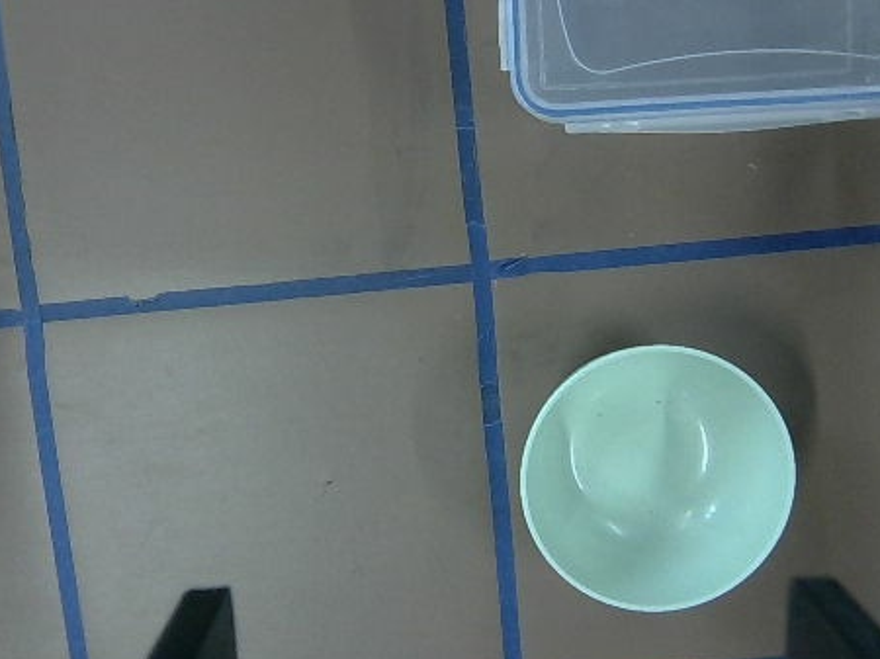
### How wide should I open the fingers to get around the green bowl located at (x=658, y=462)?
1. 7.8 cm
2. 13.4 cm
2

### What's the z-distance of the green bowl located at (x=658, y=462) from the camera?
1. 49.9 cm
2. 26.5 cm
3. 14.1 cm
1

